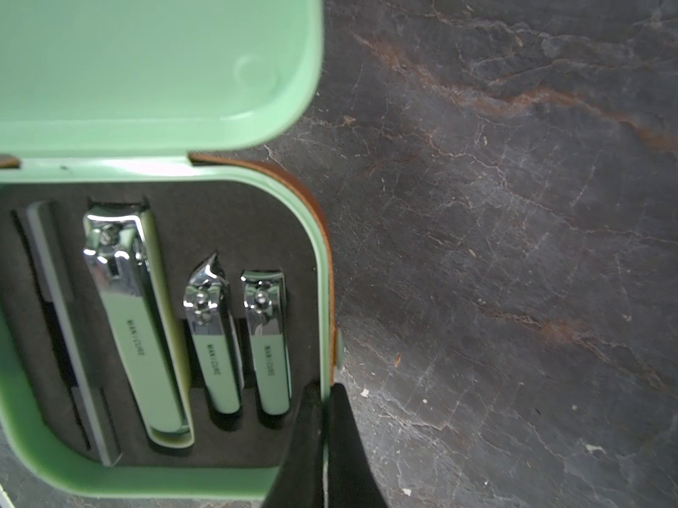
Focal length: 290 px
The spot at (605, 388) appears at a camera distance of 15.2 cm.
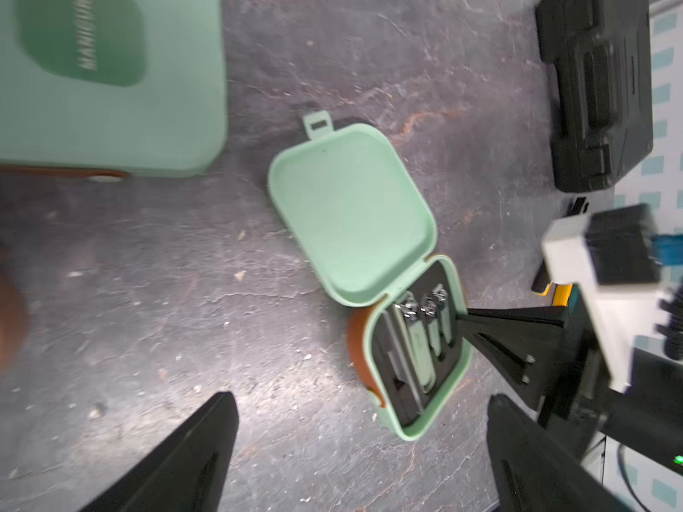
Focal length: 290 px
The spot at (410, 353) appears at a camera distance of 21.3 cm.
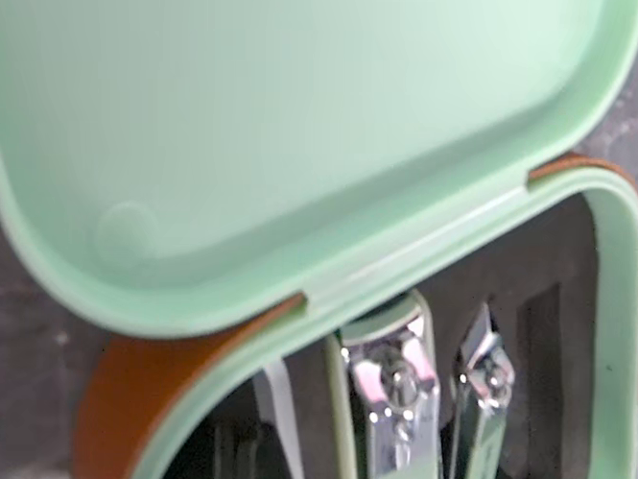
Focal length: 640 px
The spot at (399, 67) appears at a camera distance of 9.5 cm.
